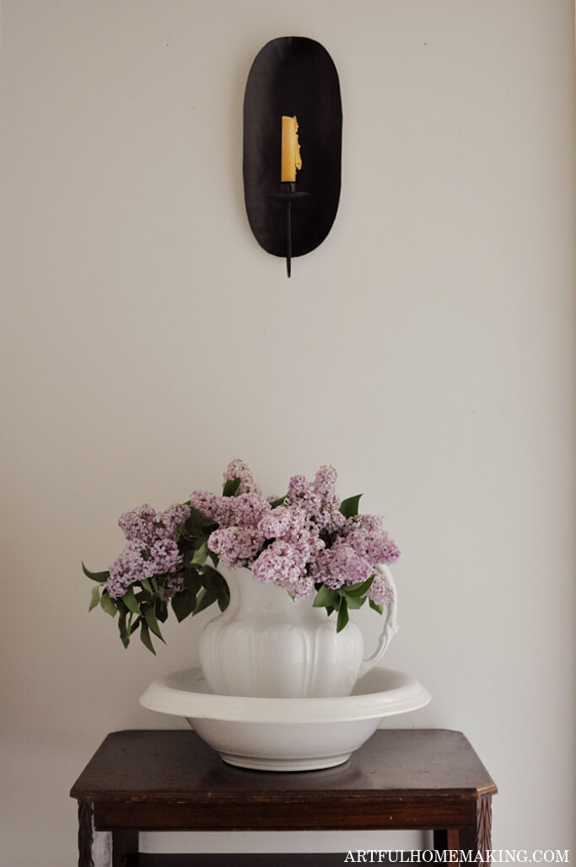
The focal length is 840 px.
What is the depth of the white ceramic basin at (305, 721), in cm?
108.5
